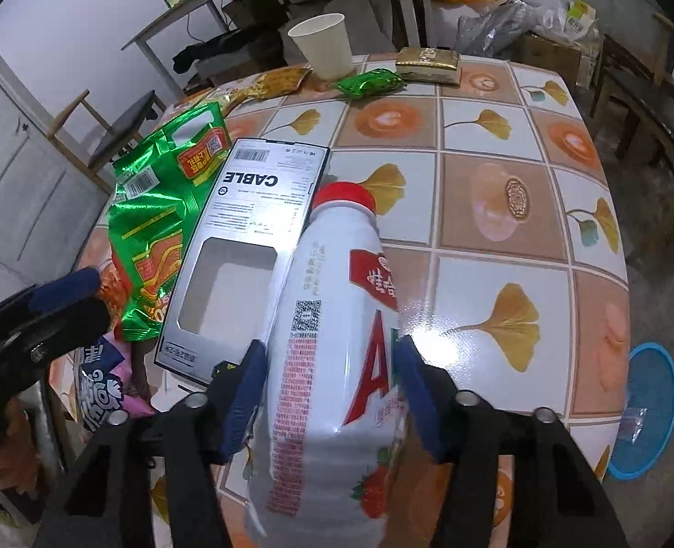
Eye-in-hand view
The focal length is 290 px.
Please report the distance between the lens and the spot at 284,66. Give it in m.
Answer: around 1.051m
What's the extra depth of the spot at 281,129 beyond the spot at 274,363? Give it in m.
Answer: around 0.183m
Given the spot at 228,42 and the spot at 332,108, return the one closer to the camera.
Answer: the spot at 332,108
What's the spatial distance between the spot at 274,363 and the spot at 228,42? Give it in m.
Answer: around 1.341m
